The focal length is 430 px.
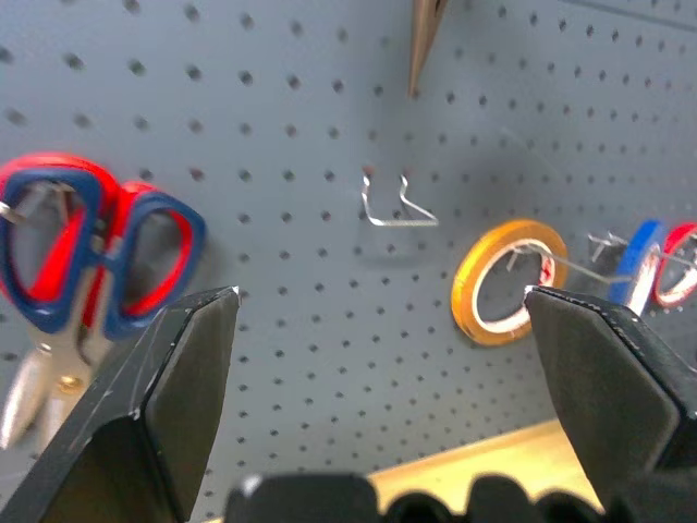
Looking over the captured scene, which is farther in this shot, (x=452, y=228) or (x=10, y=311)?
(x=452, y=228)

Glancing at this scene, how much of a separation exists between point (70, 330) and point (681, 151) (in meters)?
0.459

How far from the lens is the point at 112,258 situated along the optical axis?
0.647ft

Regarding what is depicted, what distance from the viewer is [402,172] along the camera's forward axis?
0.862 feet

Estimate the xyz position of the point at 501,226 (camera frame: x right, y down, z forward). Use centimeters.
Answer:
(11.1, -2.7, 31.2)

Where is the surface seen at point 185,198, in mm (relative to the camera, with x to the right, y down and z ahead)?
(-84, -33, 221)

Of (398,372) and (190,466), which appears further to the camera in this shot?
(398,372)

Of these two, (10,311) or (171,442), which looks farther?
(10,311)

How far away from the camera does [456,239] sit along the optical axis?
11.90 inches

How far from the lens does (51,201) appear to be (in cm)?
19.4

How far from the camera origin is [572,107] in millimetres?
293

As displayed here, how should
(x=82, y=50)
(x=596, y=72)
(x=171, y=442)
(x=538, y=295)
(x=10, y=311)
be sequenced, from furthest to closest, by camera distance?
(x=596, y=72)
(x=10, y=311)
(x=82, y=50)
(x=538, y=295)
(x=171, y=442)

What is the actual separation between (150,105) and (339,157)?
3.87 inches

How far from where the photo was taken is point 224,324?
3.86 inches

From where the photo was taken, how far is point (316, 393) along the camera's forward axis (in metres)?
0.318

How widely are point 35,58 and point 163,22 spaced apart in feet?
0.177

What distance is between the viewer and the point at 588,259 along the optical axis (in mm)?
365

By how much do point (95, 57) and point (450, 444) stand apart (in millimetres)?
404

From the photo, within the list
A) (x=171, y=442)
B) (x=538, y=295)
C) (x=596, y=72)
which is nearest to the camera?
(x=171, y=442)

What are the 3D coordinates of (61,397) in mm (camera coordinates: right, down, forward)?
(-151, 71, 223)

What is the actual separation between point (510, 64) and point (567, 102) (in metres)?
0.060

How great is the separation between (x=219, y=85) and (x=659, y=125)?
1.091 feet

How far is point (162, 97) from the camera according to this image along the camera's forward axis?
0.198 meters
